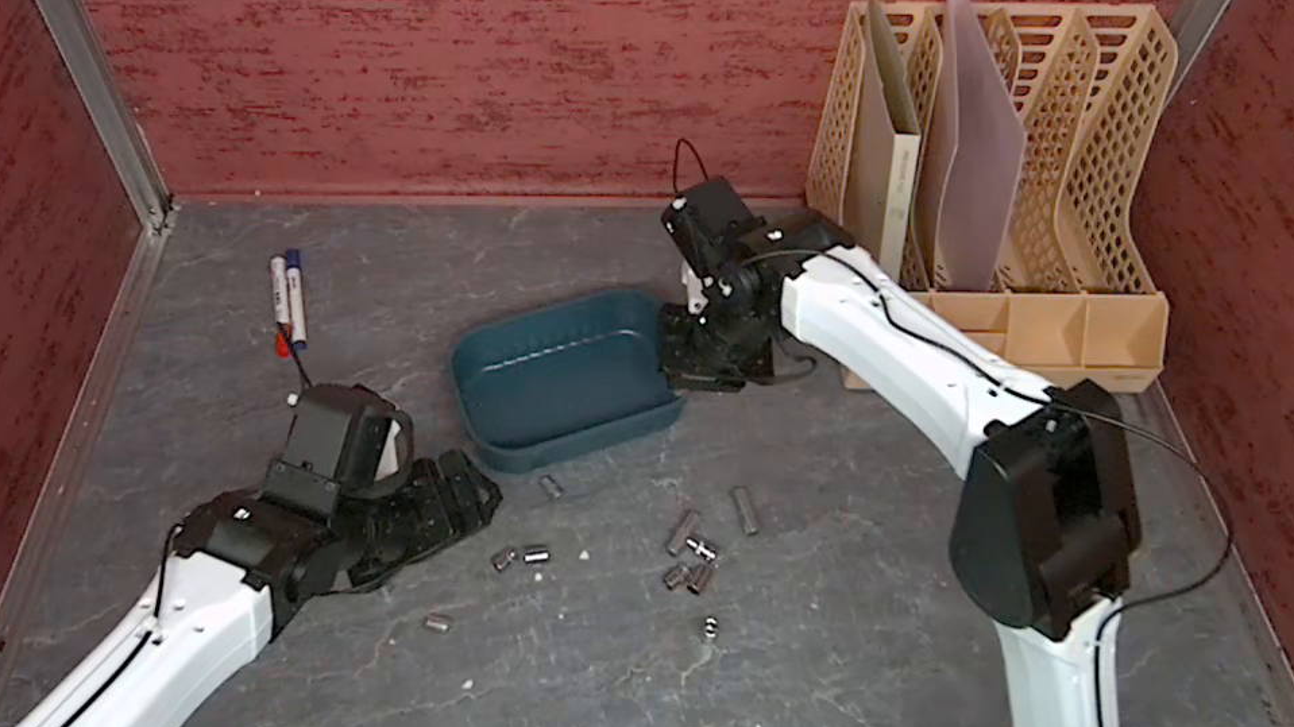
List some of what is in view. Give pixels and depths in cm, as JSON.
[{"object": "grey translucent folder", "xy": [974, 180], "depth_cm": 105.0}]
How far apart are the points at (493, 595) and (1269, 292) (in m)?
0.808
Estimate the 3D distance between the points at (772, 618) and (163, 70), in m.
0.884
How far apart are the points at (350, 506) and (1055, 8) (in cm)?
88.9
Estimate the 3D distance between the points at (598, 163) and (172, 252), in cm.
54.2
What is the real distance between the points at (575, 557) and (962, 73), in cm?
63.2
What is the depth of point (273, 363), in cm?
107.7
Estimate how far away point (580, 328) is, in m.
1.082
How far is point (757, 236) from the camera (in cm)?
69.3
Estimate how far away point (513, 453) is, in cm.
95.0
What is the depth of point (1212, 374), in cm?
103.9
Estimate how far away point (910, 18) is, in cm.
105.6
